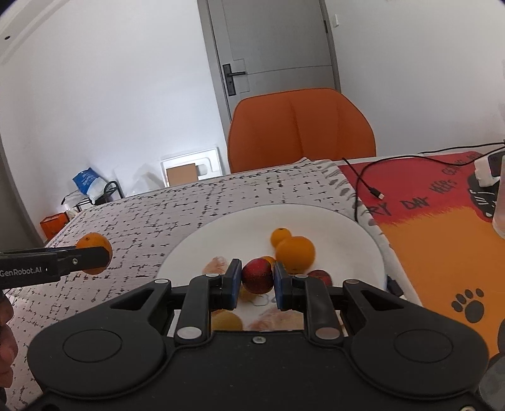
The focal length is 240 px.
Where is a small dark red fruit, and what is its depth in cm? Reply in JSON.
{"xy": [257, 275], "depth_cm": 12.0}
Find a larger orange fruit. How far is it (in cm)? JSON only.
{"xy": [296, 253], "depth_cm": 21.1}
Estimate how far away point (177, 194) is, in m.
0.479
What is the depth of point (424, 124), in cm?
72.6
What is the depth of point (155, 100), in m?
1.497
